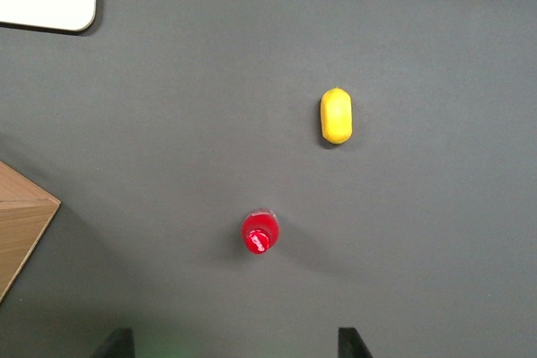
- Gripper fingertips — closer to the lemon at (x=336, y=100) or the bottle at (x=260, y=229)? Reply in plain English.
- Among the lemon at (x=336, y=100) and the bottle at (x=260, y=229), the end effector's fingertips are closer to the bottle.
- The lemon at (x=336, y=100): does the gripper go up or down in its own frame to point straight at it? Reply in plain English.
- For pointing at the lemon at (x=336, y=100), the required vertical shift in the gripper's own frame is up.
